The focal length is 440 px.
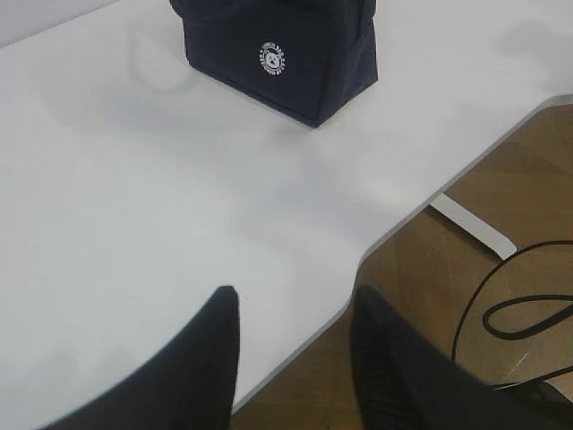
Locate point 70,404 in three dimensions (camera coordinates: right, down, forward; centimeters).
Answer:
(-15.8, 14.9, 32.4)

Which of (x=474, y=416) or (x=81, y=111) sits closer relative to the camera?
(x=474, y=416)

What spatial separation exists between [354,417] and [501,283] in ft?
1.769

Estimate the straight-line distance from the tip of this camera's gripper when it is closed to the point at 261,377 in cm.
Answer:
23.5

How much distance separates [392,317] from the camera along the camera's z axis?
0.098 meters

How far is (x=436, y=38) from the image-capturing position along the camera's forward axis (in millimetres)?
615

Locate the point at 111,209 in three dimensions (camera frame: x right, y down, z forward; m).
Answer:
(-0.174, 0.009, 0.439)

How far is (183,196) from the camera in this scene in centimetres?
44.6

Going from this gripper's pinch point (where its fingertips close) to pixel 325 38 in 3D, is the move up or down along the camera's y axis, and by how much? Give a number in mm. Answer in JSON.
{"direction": "up", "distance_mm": 186}

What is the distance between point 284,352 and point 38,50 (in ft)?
1.819

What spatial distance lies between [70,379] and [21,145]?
0.953 ft

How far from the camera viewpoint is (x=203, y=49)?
527mm

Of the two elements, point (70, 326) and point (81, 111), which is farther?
point (81, 111)

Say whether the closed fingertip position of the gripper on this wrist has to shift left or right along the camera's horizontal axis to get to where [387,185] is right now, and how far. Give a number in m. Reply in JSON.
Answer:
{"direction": "right", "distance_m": 0.100}

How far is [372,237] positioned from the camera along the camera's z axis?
16.04 inches

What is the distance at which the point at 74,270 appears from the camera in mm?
396

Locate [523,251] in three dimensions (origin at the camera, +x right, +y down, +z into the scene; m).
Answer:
(0.660, 0.141, 1.238)

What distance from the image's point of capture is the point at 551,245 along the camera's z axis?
1275mm

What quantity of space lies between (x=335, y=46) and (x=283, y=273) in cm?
22.4

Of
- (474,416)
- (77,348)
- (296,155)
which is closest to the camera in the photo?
(474,416)

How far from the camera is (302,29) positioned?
42.7cm

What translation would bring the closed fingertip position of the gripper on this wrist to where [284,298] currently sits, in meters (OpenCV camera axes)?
(-0.004, 0.051, 0.250)

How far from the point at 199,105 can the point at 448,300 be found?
918mm

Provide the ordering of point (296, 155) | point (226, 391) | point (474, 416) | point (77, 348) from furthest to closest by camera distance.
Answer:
point (296, 155) > point (77, 348) > point (226, 391) > point (474, 416)

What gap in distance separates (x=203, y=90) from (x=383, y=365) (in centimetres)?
52.1

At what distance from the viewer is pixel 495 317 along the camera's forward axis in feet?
3.764

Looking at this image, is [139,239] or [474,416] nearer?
[474,416]
